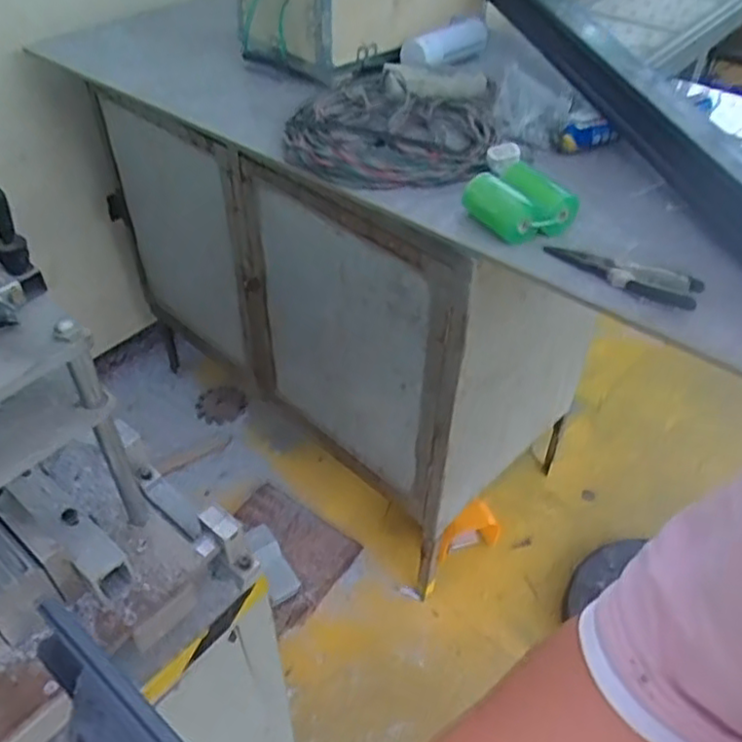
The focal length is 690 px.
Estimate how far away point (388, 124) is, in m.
1.072
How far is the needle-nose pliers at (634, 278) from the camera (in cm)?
85.3
